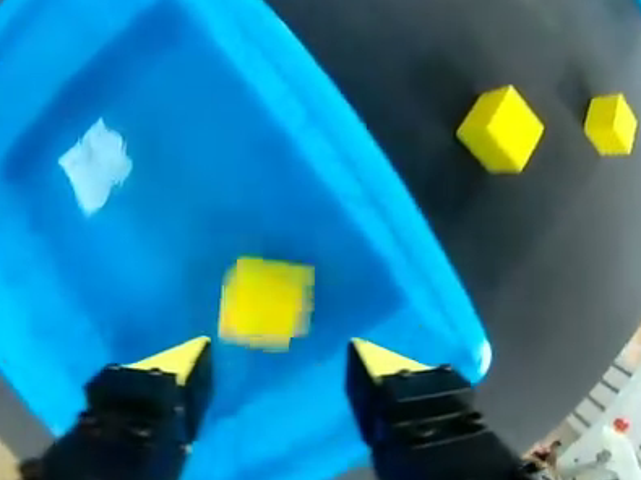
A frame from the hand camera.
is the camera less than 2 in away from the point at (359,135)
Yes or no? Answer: no
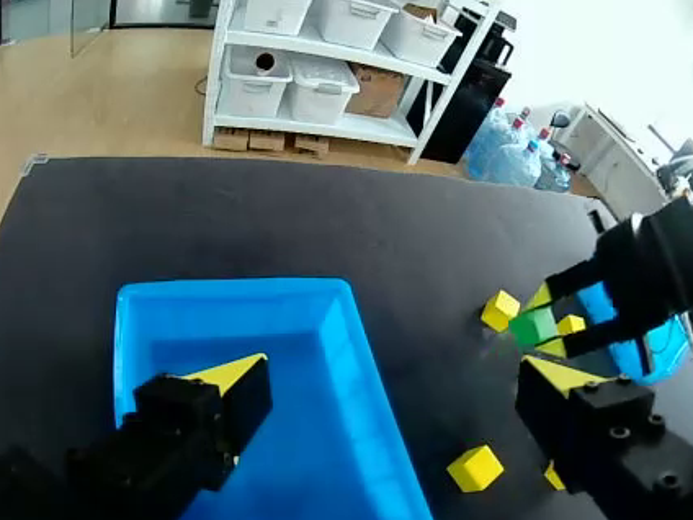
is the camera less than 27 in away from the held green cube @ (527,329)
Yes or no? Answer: yes
